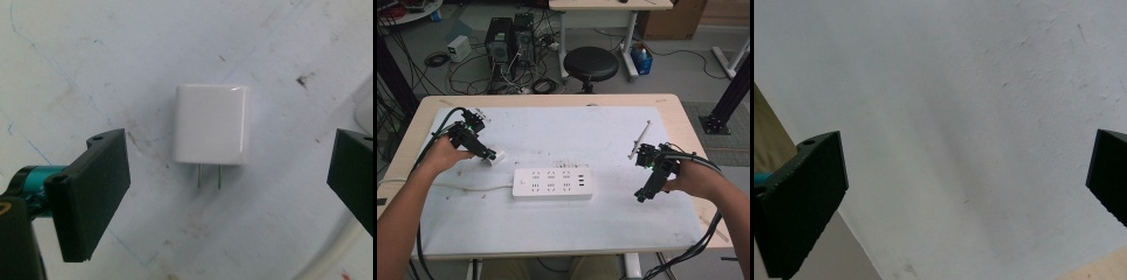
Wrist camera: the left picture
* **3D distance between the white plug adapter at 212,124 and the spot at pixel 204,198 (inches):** 2
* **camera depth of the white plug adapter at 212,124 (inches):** 6
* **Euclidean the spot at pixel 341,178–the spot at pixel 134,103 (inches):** 6
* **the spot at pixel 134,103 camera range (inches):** 7
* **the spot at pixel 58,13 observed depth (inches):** 8
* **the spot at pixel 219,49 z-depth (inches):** 7
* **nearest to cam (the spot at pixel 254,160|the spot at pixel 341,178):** spot at pixel 341,178
